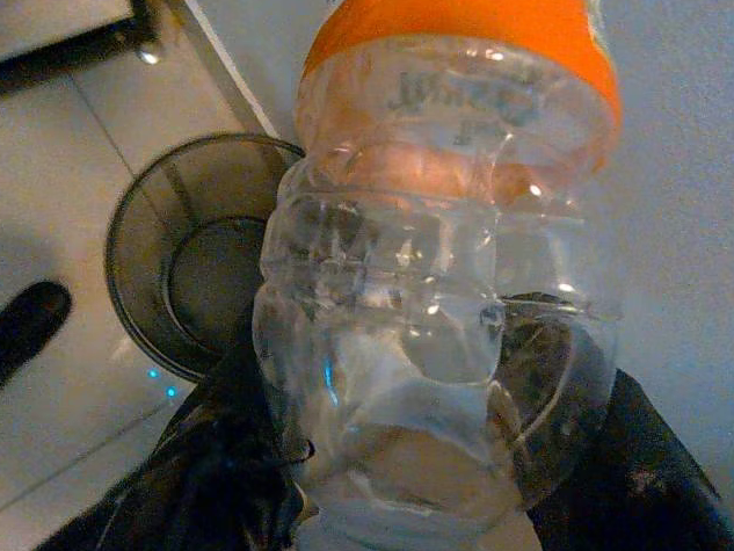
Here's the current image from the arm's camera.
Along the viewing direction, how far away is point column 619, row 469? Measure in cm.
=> 6.1
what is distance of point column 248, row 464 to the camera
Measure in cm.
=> 6.3
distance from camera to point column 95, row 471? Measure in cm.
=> 59.6
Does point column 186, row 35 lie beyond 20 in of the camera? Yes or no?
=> yes
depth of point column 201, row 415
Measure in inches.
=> 2.5
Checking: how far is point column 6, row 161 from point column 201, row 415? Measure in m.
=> 0.726
